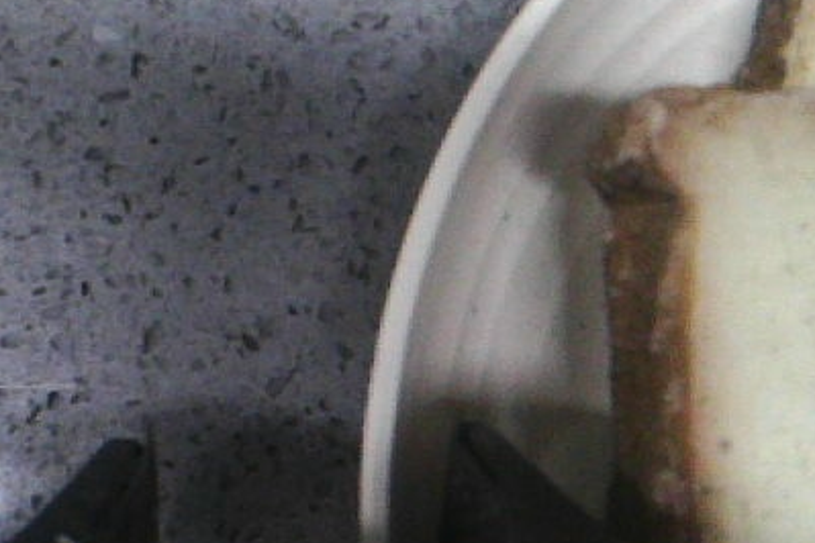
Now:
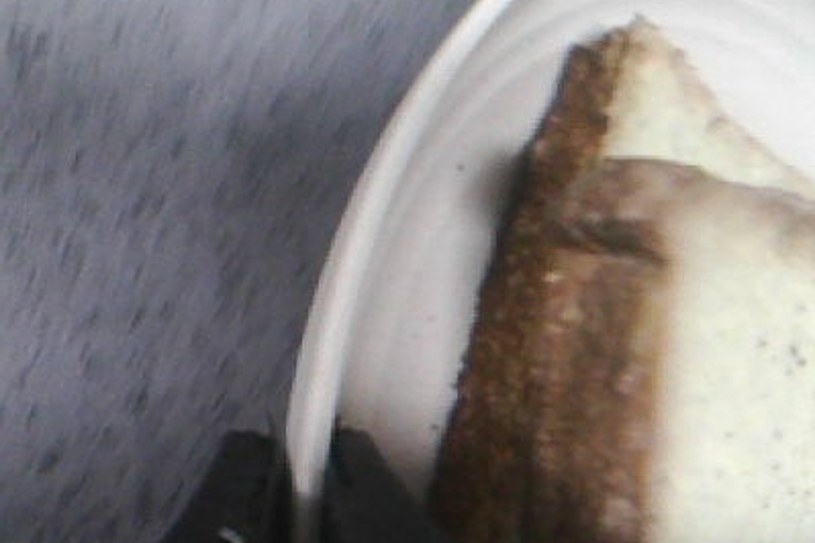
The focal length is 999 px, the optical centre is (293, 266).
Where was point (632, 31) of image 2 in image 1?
moved
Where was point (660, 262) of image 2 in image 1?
moved
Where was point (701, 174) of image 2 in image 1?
moved
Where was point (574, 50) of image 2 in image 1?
moved
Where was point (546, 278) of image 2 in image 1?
moved
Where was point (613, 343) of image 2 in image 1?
moved
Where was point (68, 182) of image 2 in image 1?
out of view
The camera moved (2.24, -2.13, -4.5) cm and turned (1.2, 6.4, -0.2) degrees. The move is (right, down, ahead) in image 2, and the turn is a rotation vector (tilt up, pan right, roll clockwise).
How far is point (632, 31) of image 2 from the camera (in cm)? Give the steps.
Same point in image 1: it moved, so can't triangulate
Estimated depth ≈ 16.0 cm
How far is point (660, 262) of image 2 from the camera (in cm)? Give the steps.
Same point in image 1: it moved, so can't triangulate
Estimated depth ≈ 13.1 cm
